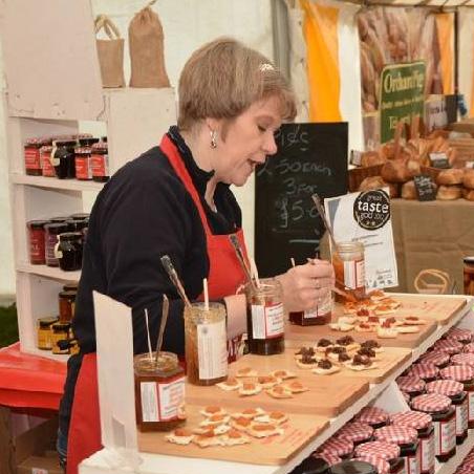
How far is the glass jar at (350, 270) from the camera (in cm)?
285.0
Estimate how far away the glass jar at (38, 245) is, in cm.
388.7
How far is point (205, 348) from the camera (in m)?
2.125
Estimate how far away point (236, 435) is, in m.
1.849
